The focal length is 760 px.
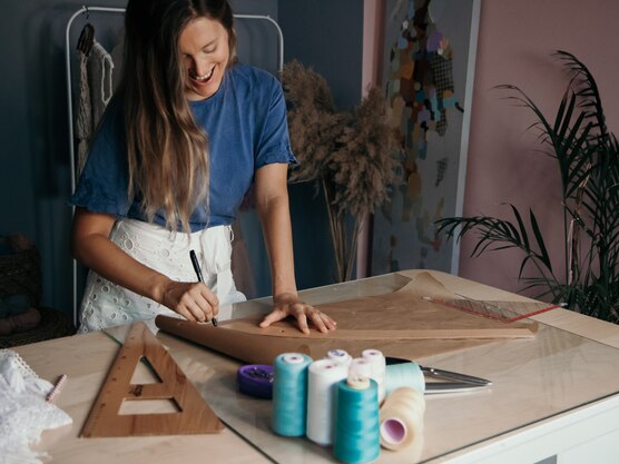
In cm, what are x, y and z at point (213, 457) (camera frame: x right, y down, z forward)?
(-13, 32, 107)

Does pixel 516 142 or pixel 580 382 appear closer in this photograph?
pixel 580 382

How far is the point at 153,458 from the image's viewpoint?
1.06m

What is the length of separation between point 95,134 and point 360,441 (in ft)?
3.68

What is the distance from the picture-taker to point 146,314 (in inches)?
72.0

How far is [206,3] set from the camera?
1704 millimetres

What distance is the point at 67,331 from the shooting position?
3.46m

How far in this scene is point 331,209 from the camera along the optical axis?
3.69 m

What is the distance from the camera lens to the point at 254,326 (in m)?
1.60

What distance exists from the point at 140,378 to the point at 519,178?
2.02 metres

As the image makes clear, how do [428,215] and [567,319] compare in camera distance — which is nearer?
[567,319]

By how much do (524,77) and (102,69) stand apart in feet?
5.77

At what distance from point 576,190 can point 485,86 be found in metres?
0.62

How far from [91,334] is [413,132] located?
217 cm

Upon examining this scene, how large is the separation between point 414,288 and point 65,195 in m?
2.53

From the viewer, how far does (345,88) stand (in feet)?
12.5

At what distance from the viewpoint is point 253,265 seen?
14.8 feet

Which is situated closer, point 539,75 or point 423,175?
point 539,75

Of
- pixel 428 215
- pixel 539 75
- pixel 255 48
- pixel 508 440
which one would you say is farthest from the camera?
pixel 255 48

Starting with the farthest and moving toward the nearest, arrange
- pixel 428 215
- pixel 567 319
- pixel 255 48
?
pixel 255 48 > pixel 428 215 > pixel 567 319

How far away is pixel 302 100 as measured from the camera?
343cm

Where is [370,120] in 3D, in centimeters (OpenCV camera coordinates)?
(26, -49, 333)

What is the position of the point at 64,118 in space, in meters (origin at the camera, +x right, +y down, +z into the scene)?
(-1.24, -0.57, 3.85)
